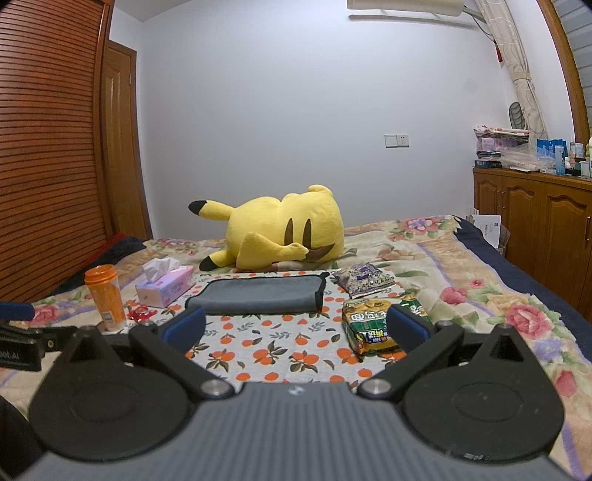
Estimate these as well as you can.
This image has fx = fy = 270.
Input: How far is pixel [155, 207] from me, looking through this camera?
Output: Approximately 2.04 m
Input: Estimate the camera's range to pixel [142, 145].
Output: Approximately 1.92 m
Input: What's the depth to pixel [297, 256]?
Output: Approximately 0.80 m
